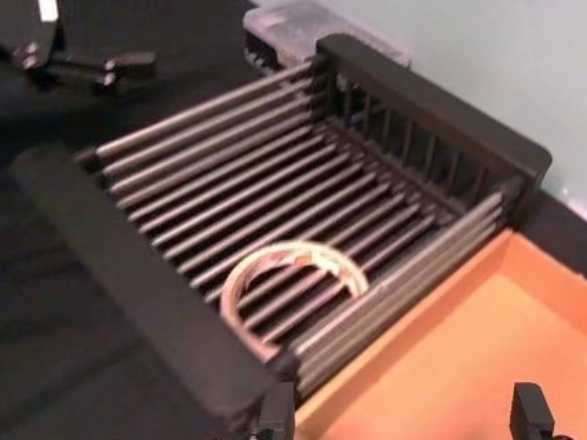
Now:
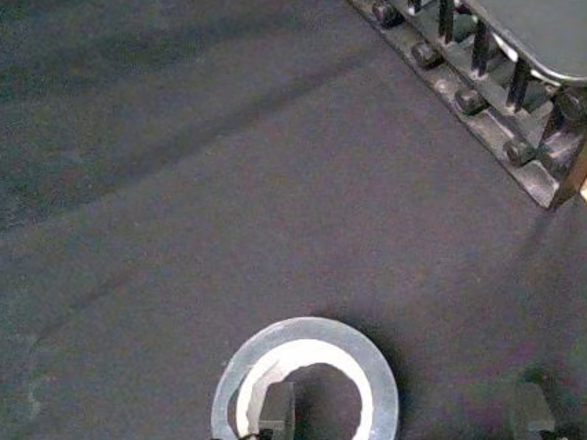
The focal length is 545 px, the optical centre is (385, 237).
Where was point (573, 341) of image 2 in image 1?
out of view
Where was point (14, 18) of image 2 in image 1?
out of view
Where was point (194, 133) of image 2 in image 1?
out of view
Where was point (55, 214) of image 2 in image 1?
out of view
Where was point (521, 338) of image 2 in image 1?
out of view
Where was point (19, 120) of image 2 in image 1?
out of view
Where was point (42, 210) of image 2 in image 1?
out of view
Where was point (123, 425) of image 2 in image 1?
out of view
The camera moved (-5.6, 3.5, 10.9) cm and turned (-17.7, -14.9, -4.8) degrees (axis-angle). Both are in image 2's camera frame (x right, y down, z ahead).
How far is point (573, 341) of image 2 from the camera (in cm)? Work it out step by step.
Match in image 1: out of view, so can't triangulate
Depth by eye ≈ 19.5 cm
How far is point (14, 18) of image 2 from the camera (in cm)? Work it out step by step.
Match in image 1: out of view, so can't triangulate
Depth by eye ≈ 28.5 cm
